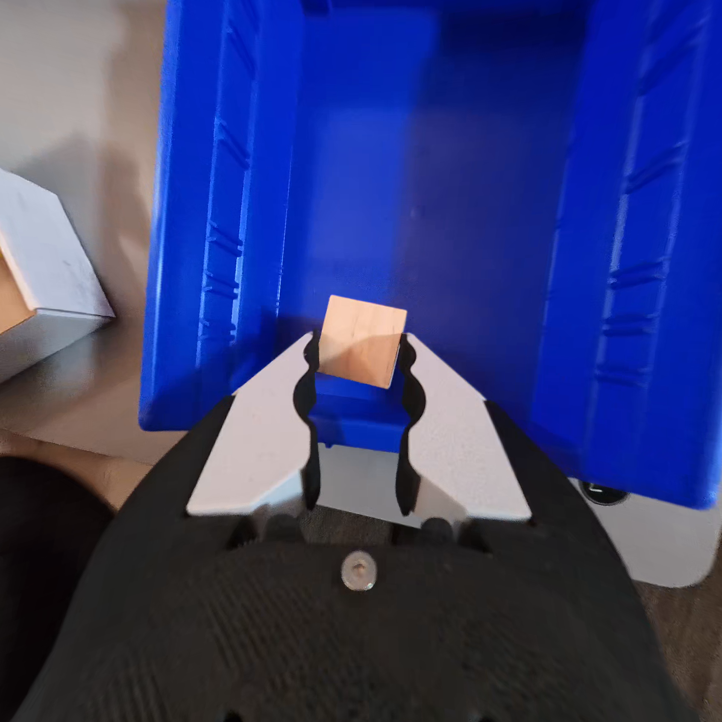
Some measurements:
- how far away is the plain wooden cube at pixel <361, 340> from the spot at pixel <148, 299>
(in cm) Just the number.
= 9.1
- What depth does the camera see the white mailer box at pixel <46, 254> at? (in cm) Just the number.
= 19.9
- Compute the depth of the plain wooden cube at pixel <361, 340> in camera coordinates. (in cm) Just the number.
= 14.9
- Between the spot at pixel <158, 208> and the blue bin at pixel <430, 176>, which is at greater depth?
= blue bin at pixel <430, 176>
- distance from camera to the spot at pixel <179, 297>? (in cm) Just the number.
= 13.1
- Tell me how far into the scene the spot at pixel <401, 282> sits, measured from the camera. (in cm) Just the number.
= 21.0
